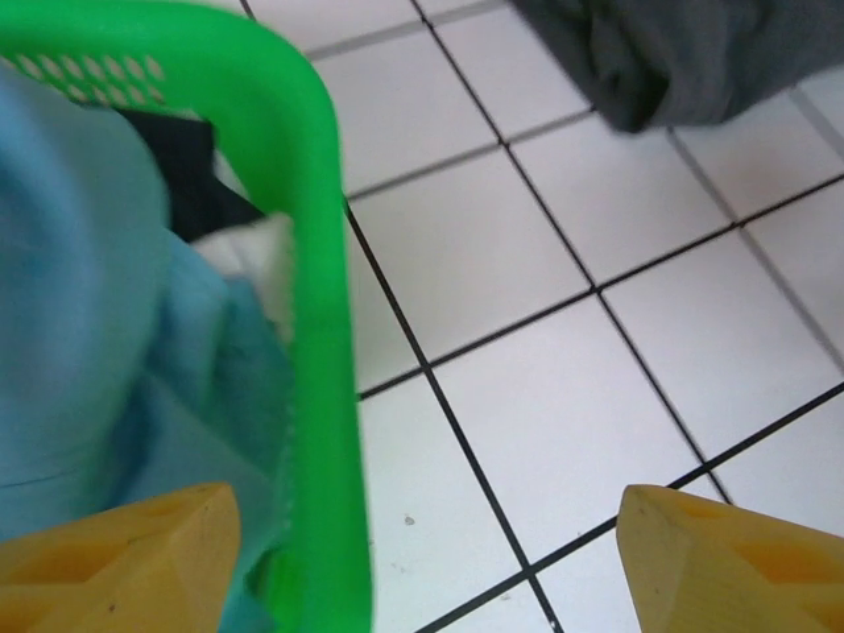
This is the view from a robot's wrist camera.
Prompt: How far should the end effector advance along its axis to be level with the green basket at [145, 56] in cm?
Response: 14.3

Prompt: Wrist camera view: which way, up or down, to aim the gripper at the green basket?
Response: up

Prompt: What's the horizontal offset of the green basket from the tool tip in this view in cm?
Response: 10.3 to the left

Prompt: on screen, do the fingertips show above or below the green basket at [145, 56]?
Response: below

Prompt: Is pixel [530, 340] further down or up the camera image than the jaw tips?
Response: up

